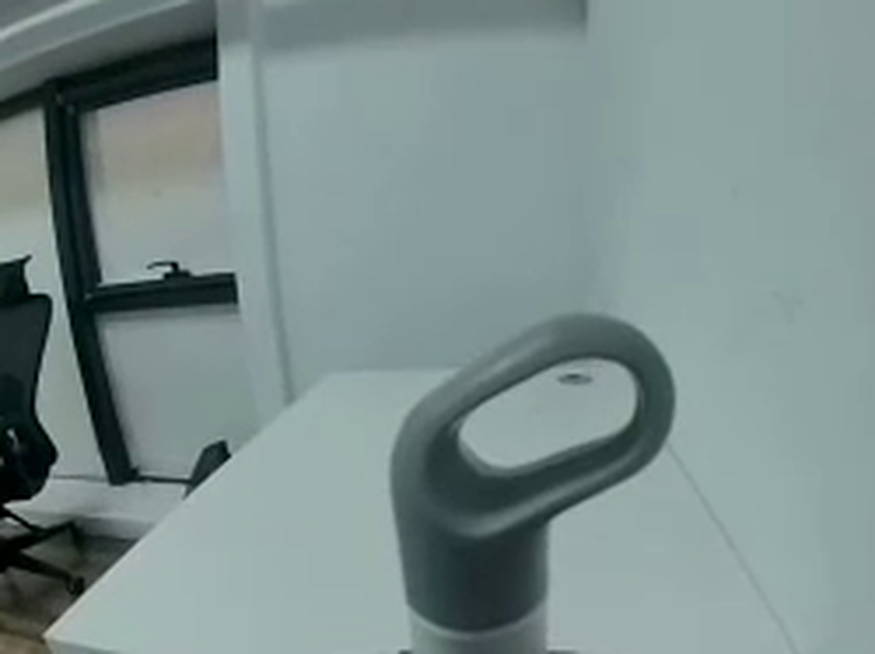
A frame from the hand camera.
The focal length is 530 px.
Operator: For a two-finger grasp, how wide is the grey loop grip? [m]
Robot: I'd put it at 0.027 m.
Operator: What's the real length of the grey loop grip, longest dimension? [m]
Robot: It comes to about 0.054 m.
Operator: how far away is the grey loop grip from the camera in this shot
[m]
Robot: The camera is 0.075 m from the grey loop grip.
